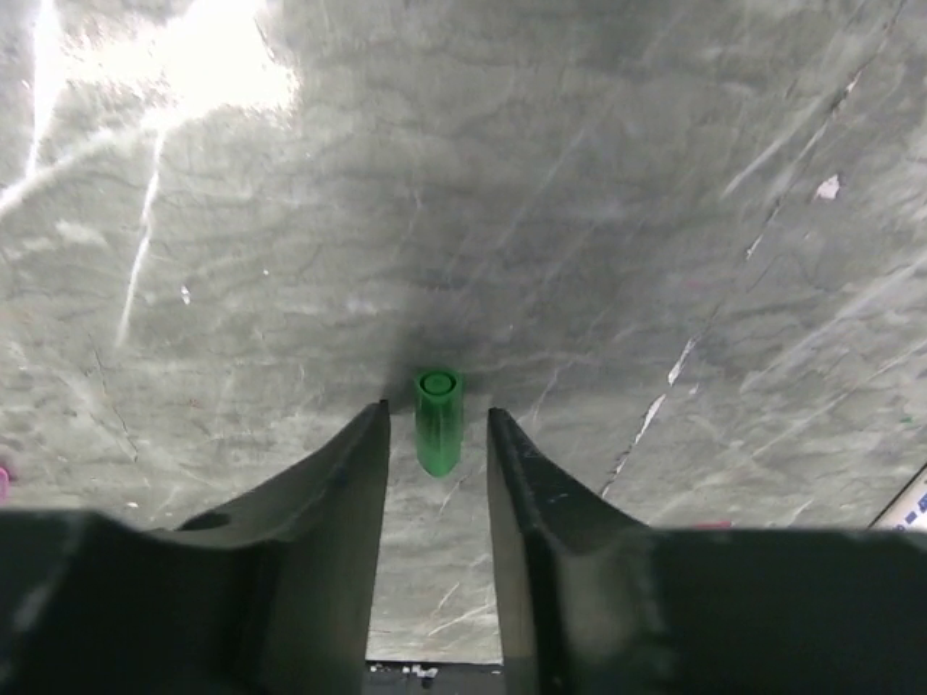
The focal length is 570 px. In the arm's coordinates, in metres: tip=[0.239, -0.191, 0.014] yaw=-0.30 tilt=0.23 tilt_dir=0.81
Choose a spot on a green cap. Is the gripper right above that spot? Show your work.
Green cap: pixel (439, 387)
Where the gripper would land: (439, 418)
Gap right in the picture ~ 0.000 m
Gap up in the picture ~ 0.011 m
Picture right, in the arm's axes = (cos(yaw), sin(yaw)) = (cos(-0.30), sin(-0.30)) = (0.955, -0.296)
Picture up, in the arm's axes = (-sin(yaw), cos(yaw)) = (0.296, 0.955)
Move = gap right * picture right + gap up * picture up = 0.000 * (0.955, -0.296) + 0.011 * (0.296, 0.955) = (0.003, 0.011) m
Target = tip + move = (0.239, -0.191) + (0.003, 0.011) = (0.242, -0.180) m
Distance to move = sqrt(0.003**2 + 0.011**2) = 0.011 m
Lined up (within 0.02 m)? 0.011 < 0.02, so yes
